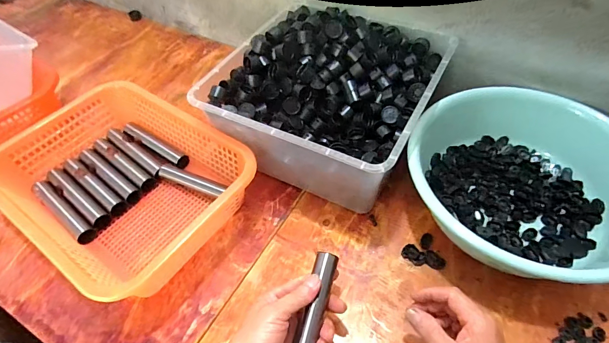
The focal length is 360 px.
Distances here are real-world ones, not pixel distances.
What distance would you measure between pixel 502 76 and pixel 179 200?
53.6 cm

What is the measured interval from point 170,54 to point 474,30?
0.620m

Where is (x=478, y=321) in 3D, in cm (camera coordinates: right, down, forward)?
(17.4, 15.0, 35.0)

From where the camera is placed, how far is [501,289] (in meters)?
0.441

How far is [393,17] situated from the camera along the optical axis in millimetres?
571

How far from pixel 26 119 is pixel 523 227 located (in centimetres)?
77.4

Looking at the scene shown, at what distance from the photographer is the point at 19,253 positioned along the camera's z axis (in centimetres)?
51.8

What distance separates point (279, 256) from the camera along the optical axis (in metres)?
0.496

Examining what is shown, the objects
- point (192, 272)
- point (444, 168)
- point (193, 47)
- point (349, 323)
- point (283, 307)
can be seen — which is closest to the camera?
point (283, 307)

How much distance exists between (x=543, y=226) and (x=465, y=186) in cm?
11.2

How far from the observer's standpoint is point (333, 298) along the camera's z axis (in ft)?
1.295

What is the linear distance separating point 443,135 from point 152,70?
0.604 m

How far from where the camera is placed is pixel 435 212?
0.417m

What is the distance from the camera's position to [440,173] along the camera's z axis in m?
0.536

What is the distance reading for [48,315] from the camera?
462 millimetres

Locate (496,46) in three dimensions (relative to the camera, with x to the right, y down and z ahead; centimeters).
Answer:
(27.3, -17.6, 50.0)

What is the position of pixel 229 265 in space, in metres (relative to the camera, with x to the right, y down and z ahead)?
(-0.101, 0.128, 0.491)

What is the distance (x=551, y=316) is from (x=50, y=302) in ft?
2.046

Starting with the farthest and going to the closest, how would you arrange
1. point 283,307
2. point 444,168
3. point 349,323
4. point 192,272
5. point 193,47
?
point 193,47, point 444,168, point 192,272, point 349,323, point 283,307

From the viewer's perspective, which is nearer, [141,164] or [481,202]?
[481,202]

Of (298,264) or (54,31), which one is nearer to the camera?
(298,264)

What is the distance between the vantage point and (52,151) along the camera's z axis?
1.886 ft

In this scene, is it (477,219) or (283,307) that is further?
(477,219)
